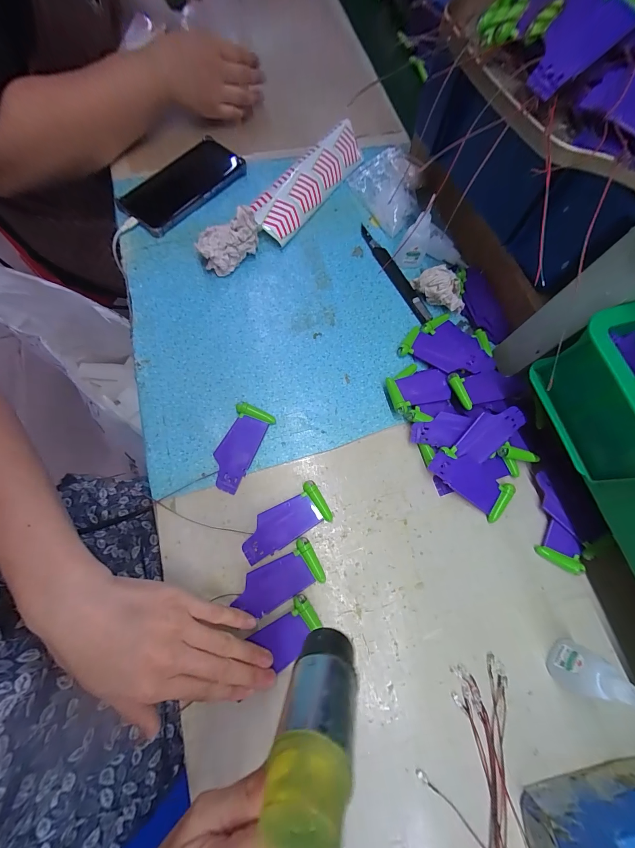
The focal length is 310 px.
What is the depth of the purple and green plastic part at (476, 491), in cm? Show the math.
Edge pixels: (435, 453), (506, 507)
Physical size ≈ 9.1 cm
Size in pixels = √((506 - 435)² + (507 - 453)²) = 89 px
Depth = focal length × physical size / size in pixels = 310 × 9.1 / 89 = 31.7 cm
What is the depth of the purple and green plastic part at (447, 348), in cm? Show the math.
Edge pixels: (409, 332), (495, 366)
Physical size ≈ 10.9 cm
Size in pixels = √((495 - 409)² + (366 - 332)²) = 92 px
Depth = focal length × physical size / size in pixels = 310 × 10.9 / 92 = 36.7 cm
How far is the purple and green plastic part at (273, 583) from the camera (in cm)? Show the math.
Edge pixels: (231, 606), (317, 557)
Physical size ≈ 9.1 cm
Size in pixels = √((317 - 231)² + (606 - 557)²) = 99 px
Depth = focal length × physical size / size in pixels = 310 × 9.1 / 99 = 28.5 cm
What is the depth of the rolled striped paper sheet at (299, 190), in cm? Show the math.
Edge pixels: (354, 132), (259, 228)
Physical size ≈ 18.1 cm
Size in pixels = √((354 - 259)² + (228 - 132)²) = 135 px
Depth = focal length × physical size / size in pixels = 310 × 18.1 / 135 = 41.6 cm
